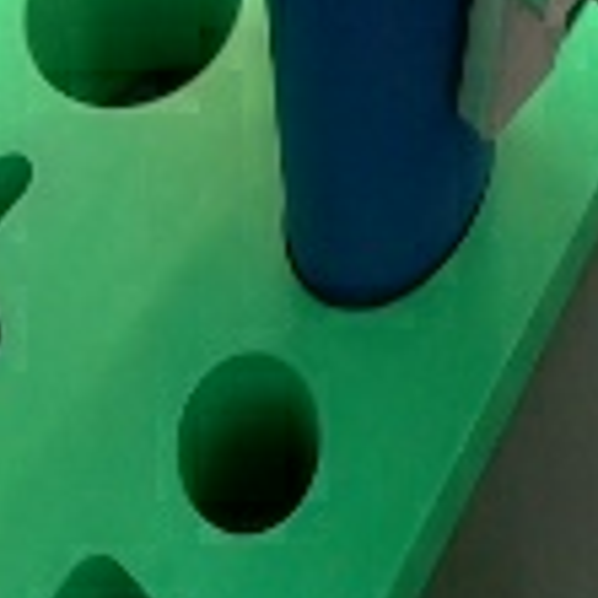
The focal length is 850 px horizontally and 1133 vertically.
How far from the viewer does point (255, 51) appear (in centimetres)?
19.5

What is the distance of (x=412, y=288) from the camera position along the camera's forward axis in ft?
0.555

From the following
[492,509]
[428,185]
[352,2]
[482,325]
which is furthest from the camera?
[492,509]

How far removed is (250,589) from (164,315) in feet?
0.145

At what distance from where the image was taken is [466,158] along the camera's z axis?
0.149 m

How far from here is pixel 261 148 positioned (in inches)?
7.29

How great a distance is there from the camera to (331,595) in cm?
15.0

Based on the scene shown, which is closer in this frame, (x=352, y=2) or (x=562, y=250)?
(x=352, y=2)

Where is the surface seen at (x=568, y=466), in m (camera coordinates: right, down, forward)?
(0.066, 0.030, 0.206)

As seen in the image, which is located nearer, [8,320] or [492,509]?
[8,320]

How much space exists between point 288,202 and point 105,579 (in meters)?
0.061

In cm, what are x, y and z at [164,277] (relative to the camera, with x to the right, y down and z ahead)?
(-2.7, -0.4, 17.4)

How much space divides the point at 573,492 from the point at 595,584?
0.016 metres

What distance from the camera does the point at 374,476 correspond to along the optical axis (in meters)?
0.157

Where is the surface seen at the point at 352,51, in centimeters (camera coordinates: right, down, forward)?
(0.8, -2.7, 12.1)

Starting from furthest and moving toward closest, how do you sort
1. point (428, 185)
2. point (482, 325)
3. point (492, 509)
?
point (492, 509) → point (482, 325) → point (428, 185)

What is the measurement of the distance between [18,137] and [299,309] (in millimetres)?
71

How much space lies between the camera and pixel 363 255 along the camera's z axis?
0.513ft

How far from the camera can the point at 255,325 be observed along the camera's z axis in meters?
0.169

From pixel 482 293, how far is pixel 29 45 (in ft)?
0.382

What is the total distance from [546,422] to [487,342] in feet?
0.178

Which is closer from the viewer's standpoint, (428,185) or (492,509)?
(428,185)

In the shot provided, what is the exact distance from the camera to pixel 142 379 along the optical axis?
0.166m
